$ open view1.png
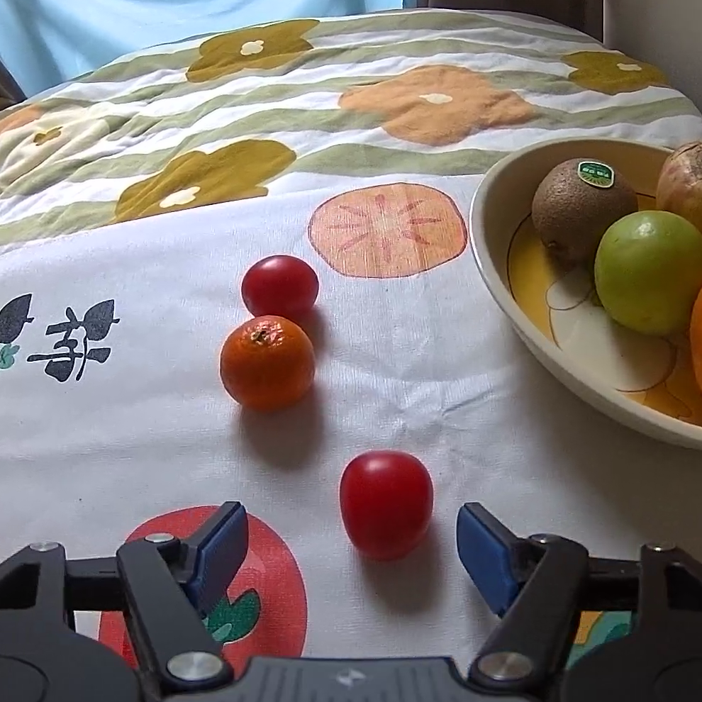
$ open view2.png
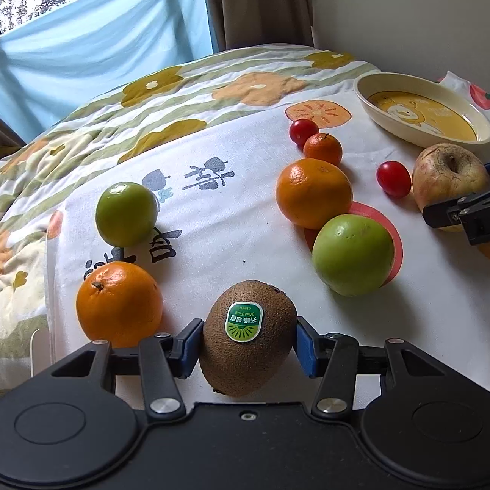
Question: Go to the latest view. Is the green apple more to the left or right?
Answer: right

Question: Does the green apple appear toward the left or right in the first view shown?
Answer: right

